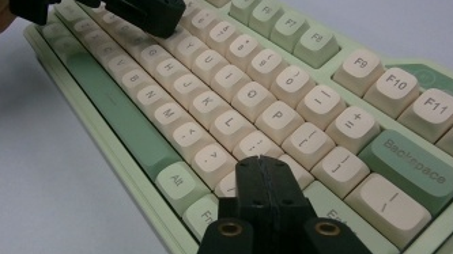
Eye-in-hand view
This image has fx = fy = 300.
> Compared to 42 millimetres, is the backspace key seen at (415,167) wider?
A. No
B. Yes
A. No
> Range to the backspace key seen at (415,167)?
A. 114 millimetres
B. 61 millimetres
A. 114 millimetres
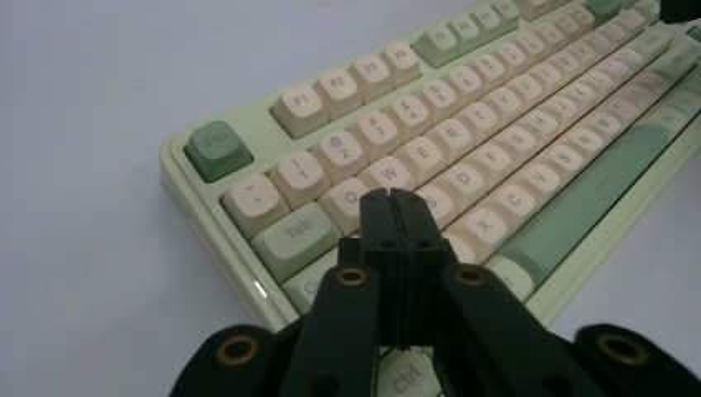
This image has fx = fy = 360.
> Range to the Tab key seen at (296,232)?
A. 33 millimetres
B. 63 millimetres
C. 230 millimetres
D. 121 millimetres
D. 121 millimetres
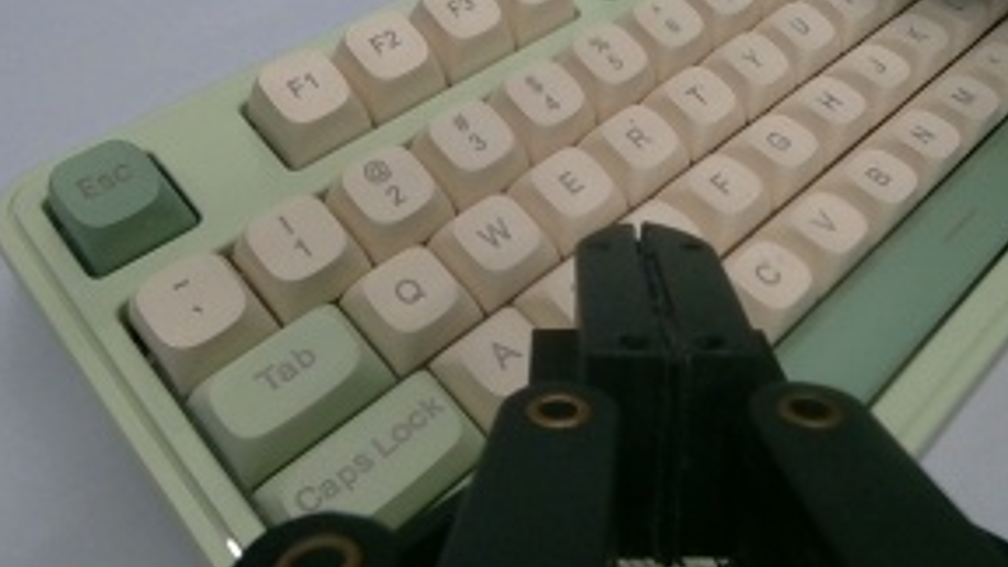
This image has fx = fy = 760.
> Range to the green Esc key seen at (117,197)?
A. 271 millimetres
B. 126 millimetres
B. 126 millimetres
